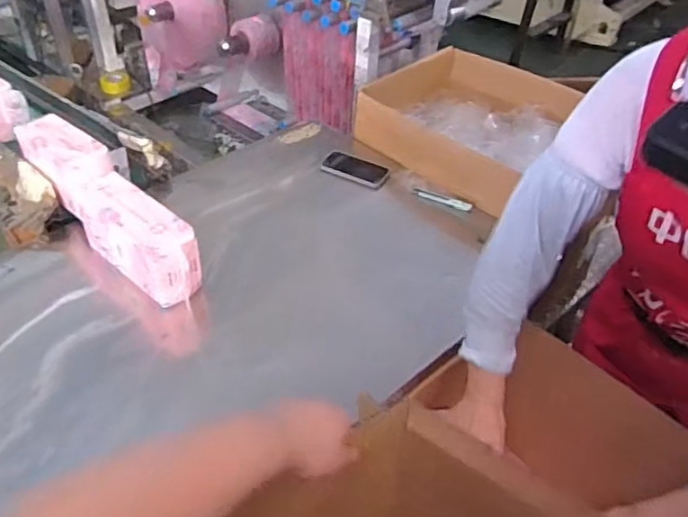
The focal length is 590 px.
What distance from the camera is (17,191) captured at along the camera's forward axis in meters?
1.201

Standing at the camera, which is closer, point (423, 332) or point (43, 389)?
point (43, 389)

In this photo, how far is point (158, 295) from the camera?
1013 mm

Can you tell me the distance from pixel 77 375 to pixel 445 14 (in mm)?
1347

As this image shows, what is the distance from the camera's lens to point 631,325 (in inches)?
34.44

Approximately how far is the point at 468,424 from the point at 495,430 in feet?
0.138

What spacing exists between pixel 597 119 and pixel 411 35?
1569mm

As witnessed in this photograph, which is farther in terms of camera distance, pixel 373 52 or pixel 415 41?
pixel 415 41

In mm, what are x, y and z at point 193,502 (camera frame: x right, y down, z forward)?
(-108, 174, 418)

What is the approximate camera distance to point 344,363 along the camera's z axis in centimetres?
114.4

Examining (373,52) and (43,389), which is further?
(373,52)

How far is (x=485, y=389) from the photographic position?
89.8 centimetres

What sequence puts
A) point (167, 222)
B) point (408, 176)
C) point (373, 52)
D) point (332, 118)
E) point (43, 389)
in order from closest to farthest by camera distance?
point (43, 389) < point (167, 222) < point (408, 176) < point (373, 52) < point (332, 118)

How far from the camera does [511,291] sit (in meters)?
0.802

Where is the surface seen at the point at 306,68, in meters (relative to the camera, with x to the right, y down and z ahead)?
(-0.151, -0.754, 2.337)

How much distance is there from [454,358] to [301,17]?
64.93 inches

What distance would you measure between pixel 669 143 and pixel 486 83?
1.310m

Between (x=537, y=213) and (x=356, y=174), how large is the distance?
26.33 inches

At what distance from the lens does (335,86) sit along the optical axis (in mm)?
2268

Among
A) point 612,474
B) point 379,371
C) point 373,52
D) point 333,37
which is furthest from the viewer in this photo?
point 333,37

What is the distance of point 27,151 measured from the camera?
1183mm

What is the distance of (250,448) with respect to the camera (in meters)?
0.453

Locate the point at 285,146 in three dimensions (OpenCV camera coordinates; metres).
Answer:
(-0.148, -0.282, 1.481)
